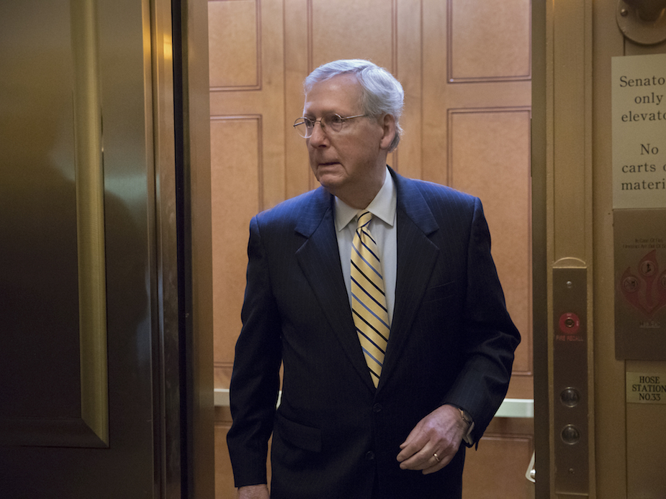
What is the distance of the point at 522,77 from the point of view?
2.71 metres

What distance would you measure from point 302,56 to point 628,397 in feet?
6.84

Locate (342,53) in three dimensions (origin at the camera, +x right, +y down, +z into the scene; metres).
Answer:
(0.04, -0.90, 2.83)

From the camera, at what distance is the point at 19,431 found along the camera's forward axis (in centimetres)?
156

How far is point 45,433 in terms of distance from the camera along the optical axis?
1547 millimetres

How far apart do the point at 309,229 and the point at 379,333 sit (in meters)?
0.33

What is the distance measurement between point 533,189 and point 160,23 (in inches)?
39.4

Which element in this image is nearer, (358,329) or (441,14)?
(358,329)

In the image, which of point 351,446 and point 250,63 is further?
point 250,63

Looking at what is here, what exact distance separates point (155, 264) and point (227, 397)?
1692mm

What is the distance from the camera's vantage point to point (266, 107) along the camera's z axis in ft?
9.60

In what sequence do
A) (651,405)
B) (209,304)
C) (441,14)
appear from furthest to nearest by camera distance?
(441,14), (209,304), (651,405)

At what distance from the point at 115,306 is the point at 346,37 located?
1829 millimetres

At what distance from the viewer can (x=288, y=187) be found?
2.94 metres

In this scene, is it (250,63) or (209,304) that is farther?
(250,63)

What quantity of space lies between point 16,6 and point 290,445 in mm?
1282

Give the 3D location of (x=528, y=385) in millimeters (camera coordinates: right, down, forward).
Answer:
(891, 619, 2796)

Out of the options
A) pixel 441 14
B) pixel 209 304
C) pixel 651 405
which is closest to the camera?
pixel 651 405

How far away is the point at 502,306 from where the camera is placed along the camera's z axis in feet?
5.06

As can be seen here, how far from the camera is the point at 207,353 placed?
170cm

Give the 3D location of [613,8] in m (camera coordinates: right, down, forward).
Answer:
(0.66, -0.56, 1.43)

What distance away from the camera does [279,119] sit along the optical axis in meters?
2.92

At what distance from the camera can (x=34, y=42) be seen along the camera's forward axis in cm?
152
